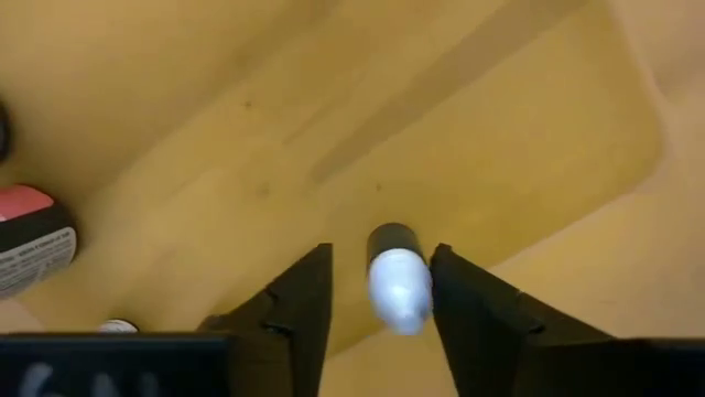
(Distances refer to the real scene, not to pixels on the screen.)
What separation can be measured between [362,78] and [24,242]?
0.399ft

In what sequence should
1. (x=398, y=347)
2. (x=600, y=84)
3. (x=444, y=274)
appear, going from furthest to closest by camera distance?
(x=398, y=347), (x=600, y=84), (x=444, y=274)

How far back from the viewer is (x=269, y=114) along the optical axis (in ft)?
0.410

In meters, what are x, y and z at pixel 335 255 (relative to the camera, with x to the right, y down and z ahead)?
(-0.008, 0.020, 0.137)

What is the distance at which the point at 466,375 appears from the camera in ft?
0.263

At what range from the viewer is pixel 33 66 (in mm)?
124

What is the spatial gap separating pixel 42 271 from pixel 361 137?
0.392 feet

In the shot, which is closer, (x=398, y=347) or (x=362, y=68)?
(x=362, y=68)

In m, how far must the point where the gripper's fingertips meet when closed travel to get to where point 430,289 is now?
0.016

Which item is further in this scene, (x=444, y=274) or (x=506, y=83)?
(x=506, y=83)

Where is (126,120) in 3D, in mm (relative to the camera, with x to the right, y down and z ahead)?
(-83, -29, 128)

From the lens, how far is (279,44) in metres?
0.120

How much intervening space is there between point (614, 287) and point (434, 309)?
89mm

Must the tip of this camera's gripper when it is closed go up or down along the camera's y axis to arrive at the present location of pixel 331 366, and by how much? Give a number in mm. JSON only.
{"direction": "down", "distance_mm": 50}

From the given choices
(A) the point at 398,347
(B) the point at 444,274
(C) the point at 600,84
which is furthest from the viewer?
(A) the point at 398,347

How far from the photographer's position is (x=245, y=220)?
13.4cm

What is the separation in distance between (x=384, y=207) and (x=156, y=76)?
3.67 inches

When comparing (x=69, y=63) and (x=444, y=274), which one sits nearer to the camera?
(x=444, y=274)

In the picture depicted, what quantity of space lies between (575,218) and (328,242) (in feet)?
0.302

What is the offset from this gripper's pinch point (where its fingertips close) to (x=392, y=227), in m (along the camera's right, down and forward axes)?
(0.003, -0.010, 0.018)

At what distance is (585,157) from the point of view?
0.411ft

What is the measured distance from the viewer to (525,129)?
4.86 inches

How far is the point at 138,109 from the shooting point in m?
0.127

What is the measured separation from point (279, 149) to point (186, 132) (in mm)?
34

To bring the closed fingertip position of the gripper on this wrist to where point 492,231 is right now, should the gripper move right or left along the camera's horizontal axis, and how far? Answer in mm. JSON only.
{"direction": "right", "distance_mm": 41}

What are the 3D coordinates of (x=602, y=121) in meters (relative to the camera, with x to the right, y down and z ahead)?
(0.085, -0.028, 0.122)

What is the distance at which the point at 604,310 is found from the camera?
140 mm
